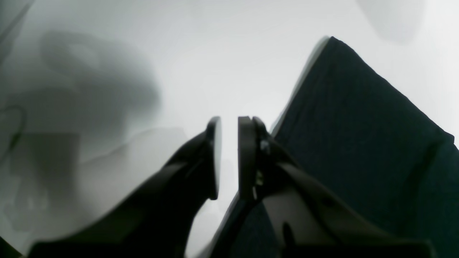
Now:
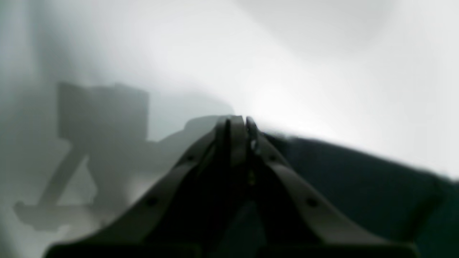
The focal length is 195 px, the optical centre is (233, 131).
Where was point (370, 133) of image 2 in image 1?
[407, 84]
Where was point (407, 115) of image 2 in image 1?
[425, 82]
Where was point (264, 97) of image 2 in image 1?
[362, 45]
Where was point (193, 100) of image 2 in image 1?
[332, 33]
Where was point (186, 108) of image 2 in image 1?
[328, 35]
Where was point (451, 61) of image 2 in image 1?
[444, 64]
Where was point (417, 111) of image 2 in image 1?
[429, 82]
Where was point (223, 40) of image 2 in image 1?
[350, 13]
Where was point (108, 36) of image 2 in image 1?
out of view
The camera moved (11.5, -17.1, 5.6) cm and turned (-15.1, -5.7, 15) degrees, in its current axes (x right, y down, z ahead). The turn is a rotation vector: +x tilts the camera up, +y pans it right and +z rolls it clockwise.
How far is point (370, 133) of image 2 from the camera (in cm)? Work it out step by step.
Same point in image 1: (407, 84)
Lens distortion: small
With the camera's turn undone = (407, 84) rotated by (15.1, 5.7, -15) degrees = (446, -46)
Disparity in y = -46 - 133 = -179 px
Pixels from centre = -46 - 131 = -177 px
Depth = (focal length · move down - pixels from centre · move ahead) / disparity = (195 · (-17.1) - (-177) · 5.6) / (-179) = (-3334.5 - (-991.2)) / (-179) = -2343.3 / (-179) = 13.1 cm
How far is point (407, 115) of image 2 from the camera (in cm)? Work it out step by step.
Same point in image 1: (425, 82)
Lens distortion: small
With the camera's turn undone = (425, 82) rotated by (15.1, 5.7, -15) degrees = (471, -57)
Disparity in y = -57 - 115 = -172 px
Pixels from centre = -57 - 131 = -188 px
Depth = (focal length · move down - pixels from centre · move ahead) / disparity = (195 · (-17.1) - (-188) · 5.6) / (-172) = (-3334.5 - (-1052.8)) / (-172) = -2281.7 / (-172) = 13.3 cm
